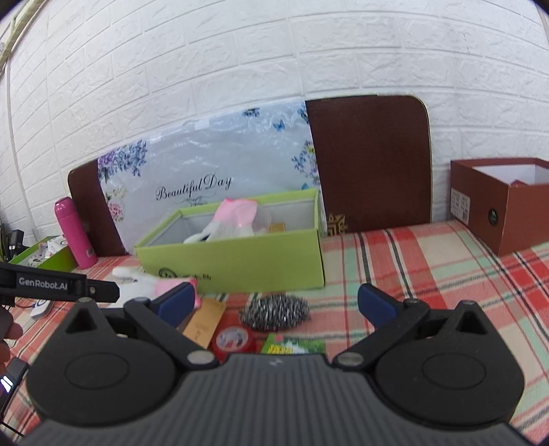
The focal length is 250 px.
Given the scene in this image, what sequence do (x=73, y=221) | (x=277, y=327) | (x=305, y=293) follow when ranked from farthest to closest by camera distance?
(x=73, y=221) → (x=305, y=293) → (x=277, y=327)

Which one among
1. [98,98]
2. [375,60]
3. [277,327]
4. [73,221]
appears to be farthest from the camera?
[73,221]

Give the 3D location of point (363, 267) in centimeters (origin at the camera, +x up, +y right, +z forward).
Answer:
(-6.6, 12.7, 34.9)

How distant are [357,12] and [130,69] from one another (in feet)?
1.556

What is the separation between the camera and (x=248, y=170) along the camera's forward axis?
44.5cm

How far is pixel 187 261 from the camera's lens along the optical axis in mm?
342

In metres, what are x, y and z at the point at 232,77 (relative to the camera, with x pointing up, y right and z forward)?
(0.263, -0.078, 0.408)

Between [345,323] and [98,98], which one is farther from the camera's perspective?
[98,98]

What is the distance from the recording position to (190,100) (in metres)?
0.433

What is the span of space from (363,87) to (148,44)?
0.442 m

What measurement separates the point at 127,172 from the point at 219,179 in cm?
22.0

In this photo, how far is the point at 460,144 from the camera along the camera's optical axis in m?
0.385

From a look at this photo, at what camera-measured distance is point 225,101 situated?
0.428m

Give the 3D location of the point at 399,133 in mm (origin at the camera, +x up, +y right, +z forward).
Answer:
(151, 213, 383)

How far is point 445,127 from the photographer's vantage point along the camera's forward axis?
1.249ft

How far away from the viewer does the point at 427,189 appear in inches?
16.05

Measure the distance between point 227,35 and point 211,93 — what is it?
12.2cm

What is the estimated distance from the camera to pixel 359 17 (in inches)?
12.91

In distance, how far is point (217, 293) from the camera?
0.360 metres

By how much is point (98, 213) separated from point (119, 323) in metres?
0.617

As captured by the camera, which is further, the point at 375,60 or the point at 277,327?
the point at 375,60

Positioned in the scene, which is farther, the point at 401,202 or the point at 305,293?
the point at 401,202

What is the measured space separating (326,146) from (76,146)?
24.75 inches
